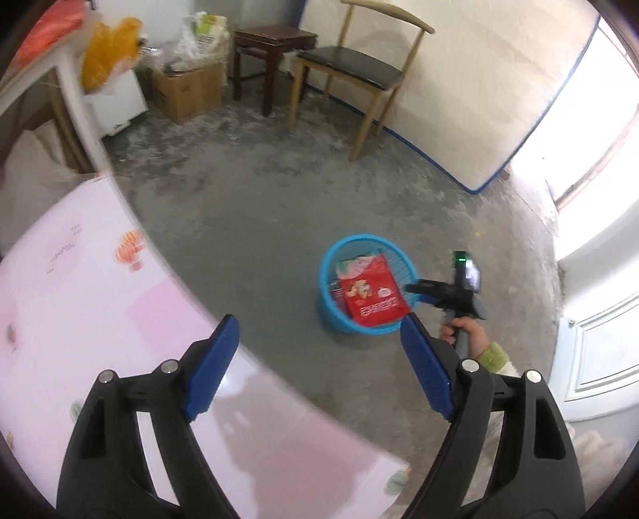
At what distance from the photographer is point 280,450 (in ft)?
0.549

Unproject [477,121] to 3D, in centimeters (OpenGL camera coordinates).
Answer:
(75.6, 63.9, -87.7)

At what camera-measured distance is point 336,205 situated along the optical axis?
911 mm

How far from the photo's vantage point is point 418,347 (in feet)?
0.314

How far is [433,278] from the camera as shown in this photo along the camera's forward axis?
0.852 m

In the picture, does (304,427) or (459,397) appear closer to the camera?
(459,397)

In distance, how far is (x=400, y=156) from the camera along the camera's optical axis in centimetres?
115.7

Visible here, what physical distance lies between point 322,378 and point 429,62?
4.507ft

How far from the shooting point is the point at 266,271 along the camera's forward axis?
743mm

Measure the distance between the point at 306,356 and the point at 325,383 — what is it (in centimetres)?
9.7

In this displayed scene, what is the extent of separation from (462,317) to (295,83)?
1021 millimetres

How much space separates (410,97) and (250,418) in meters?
1.361

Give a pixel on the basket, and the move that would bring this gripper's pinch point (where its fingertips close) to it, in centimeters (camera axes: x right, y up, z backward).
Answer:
(325, 276), offset (1.0, -1.3, -41.5)

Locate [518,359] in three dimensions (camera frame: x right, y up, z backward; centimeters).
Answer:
(89.8, -47.8, -76.0)

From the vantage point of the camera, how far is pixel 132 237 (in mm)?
229

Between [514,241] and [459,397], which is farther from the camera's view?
[514,241]

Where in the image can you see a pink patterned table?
[100,319]

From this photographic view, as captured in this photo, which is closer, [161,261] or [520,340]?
[161,261]

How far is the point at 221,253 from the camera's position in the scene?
73.9 cm
